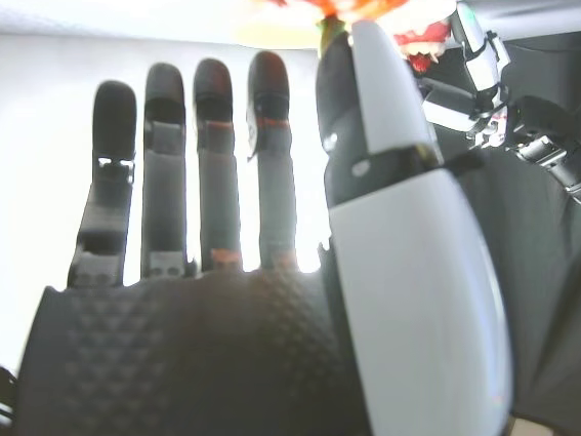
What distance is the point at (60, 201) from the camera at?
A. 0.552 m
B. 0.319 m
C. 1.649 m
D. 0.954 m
B.
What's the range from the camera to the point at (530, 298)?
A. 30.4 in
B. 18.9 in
A.
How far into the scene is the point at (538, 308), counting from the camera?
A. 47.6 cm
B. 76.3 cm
B.
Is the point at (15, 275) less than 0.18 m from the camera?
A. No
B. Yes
A.
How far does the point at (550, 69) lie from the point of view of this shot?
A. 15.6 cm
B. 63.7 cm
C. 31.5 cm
B.
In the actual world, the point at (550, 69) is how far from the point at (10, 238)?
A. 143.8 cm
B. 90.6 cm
B.
